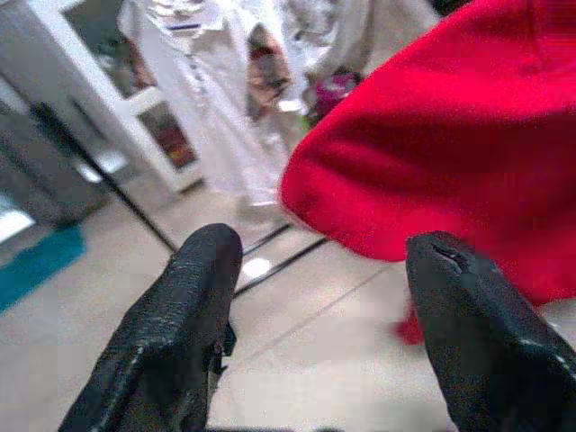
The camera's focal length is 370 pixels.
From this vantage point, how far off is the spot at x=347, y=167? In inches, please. Somewhere near 6.6 inches.
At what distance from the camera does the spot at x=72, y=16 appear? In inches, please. It's roughly 40.5 inches from the lens.
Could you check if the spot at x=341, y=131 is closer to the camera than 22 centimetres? yes
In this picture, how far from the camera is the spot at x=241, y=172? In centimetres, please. I'd say 90.4 centimetres.
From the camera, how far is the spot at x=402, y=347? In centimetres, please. Looks like 84.5 centimetres.
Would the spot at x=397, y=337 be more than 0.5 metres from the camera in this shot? yes
